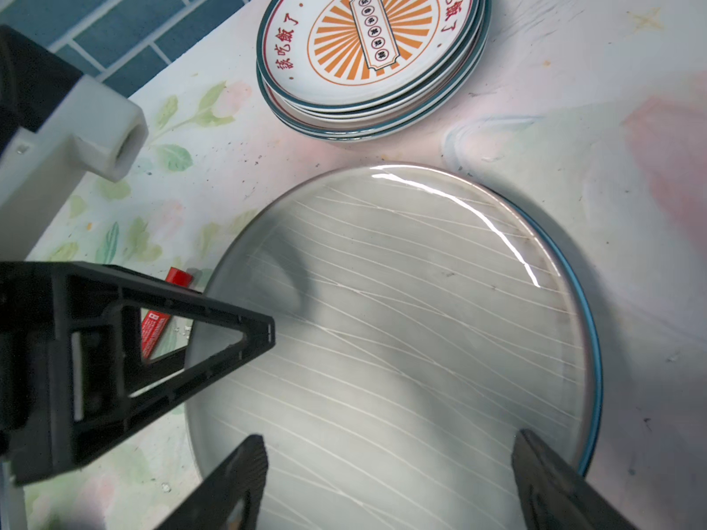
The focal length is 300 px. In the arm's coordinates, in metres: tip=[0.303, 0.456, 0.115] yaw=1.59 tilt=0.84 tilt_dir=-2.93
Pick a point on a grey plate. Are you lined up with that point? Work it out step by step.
Grey plate: pixel (403, 321)
Spot straight below the gripper: (413, 423)
Error right in the picture ≈ -0.003 m
Error up in the picture ≈ 0.055 m
Picture right, in the arm's axes = (cos(yaw), sin(yaw)) = (cos(1.59), sin(1.59)) = (-0.019, 1.000)
Picture up, in the arm's axes = (-sin(yaw), cos(yaw)) = (-1.000, -0.019)
Move = error right × picture right + error up × picture up = -0.003 × (-0.019, 1.000) + 0.055 × (-1.000, -0.019) = (-0.055, -0.004) m
Goal = tip + move = (0.303, 0.456) + (-0.055, -0.004) = (0.248, 0.452) m
Length of the move = √((-0.055)² + (-0.004)²) = 0.055 m
Lined up (within 0.02 m)? 0.055 ≥ 0.02, so no
